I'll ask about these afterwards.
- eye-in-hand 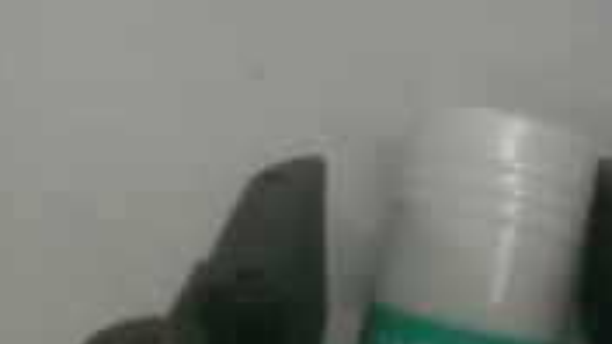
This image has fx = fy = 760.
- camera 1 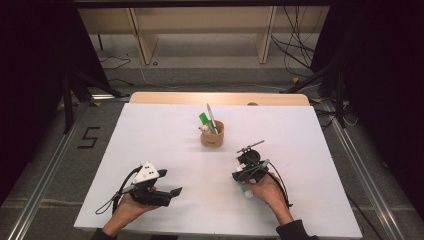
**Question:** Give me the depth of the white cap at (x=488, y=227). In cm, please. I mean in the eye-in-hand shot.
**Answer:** Approx. 8.9 cm

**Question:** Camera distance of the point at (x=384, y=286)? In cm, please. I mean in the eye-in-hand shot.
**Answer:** Approx. 9.4 cm

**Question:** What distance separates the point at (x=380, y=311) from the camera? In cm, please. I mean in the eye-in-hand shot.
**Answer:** Approx. 9.3 cm

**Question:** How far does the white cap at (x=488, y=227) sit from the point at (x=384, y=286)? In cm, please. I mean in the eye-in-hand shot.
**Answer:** Approx. 1.5 cm

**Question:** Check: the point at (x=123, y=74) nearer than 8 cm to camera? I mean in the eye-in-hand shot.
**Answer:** No

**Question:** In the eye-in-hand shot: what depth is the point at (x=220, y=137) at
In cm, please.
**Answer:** Approx. 12.6 cm

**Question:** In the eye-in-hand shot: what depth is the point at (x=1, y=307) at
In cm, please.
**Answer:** Approx. 13.0 cm

